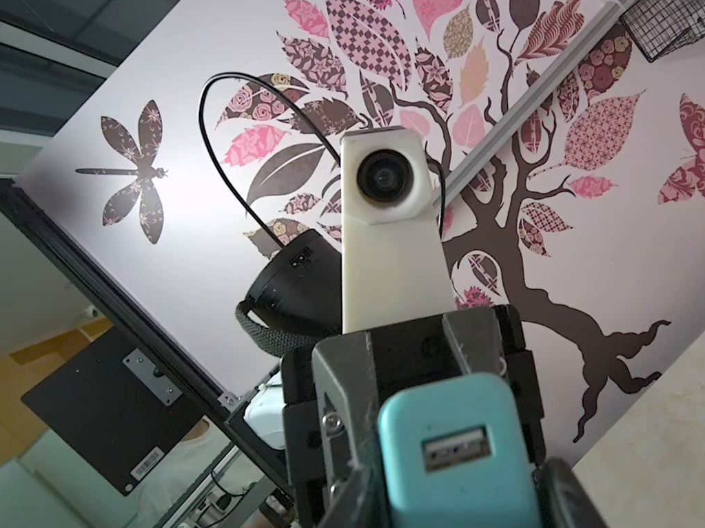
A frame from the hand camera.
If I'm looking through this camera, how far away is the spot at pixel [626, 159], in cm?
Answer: The depth is 68.7 centimeters.
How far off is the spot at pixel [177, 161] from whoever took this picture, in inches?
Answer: 32.3 inches, roughly.
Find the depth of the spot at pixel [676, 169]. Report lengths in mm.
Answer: Approximately 673 millimeters.
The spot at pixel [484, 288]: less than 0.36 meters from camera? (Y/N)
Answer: N
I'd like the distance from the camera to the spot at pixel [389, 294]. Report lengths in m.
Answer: About 0.191 meters from the camera.
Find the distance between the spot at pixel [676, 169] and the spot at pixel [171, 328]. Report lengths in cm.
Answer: It comes to 88.1 centimeters.
